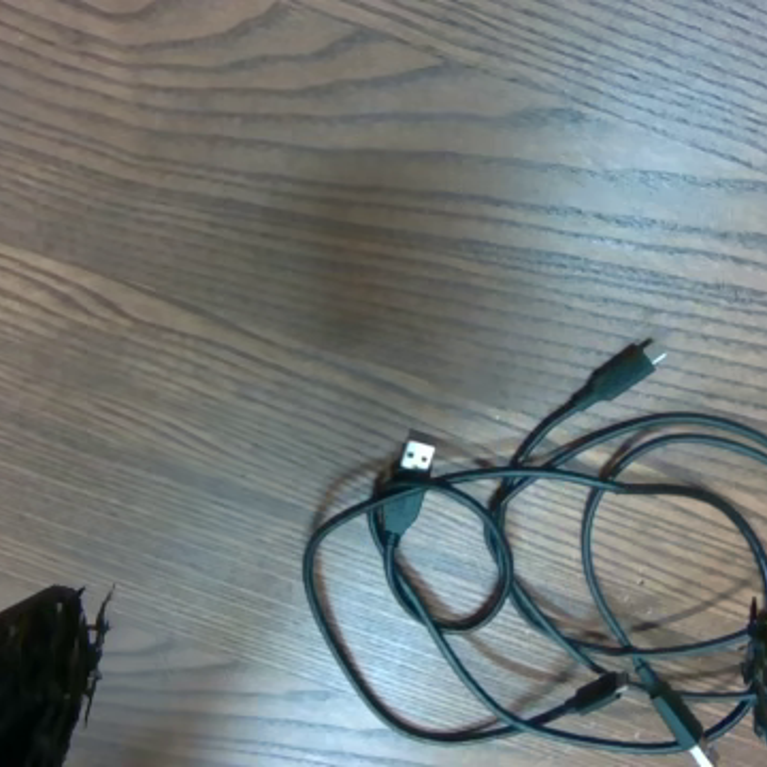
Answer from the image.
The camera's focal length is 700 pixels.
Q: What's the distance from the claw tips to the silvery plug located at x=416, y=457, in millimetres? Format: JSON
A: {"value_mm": 198}
